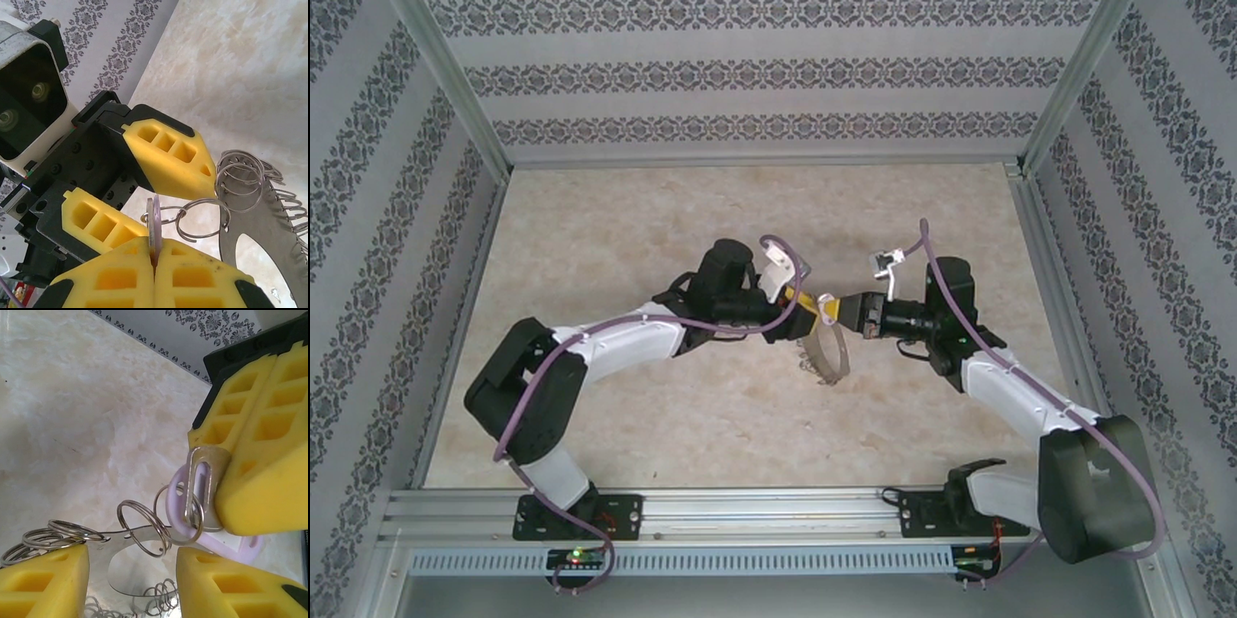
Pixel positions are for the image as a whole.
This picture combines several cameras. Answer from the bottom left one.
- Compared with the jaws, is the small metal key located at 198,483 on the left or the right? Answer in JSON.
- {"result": "right"}
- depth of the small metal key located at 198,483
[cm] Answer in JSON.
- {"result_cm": 7.1}
